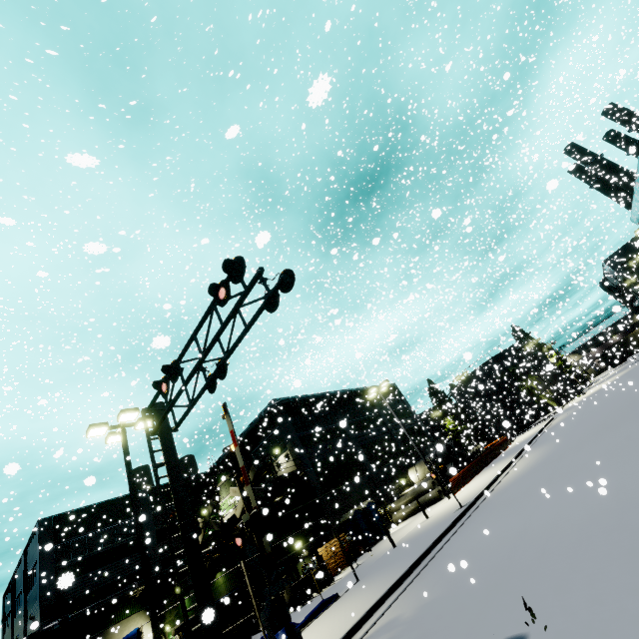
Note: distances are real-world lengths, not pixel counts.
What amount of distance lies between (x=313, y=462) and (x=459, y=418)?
43.2 meters

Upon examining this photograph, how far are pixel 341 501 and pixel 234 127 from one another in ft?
107

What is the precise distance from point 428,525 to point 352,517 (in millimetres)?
10063

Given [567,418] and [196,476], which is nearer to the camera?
[567,418]

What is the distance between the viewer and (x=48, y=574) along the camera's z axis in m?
26.3

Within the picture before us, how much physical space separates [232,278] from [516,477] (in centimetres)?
1922

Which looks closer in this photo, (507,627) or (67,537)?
(507,627)

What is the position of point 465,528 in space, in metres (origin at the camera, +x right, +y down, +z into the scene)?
(6.28, 8.98, 13.72)

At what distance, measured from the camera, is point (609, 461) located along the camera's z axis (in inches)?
420

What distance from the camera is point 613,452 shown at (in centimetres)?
1135

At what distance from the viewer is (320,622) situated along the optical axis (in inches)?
468

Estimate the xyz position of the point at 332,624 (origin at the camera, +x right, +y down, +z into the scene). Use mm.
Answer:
(450, 10173, 10656)

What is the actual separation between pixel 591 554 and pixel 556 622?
6.46 feet

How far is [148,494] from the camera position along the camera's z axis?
34469 mm

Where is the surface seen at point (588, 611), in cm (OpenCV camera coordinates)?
(389, 422, 461)

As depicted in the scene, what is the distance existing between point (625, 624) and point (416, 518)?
1012 inches

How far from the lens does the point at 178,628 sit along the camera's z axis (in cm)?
2422

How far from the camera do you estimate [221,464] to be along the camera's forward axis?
3559 centimetres

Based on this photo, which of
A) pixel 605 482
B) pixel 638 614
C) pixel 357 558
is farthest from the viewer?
pixel 357 558

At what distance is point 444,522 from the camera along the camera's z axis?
1606 cm

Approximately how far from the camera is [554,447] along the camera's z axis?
19.8m

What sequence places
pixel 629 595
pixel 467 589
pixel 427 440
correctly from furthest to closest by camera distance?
pixel 427 440 > pixel 467 589 > pixel 629 595
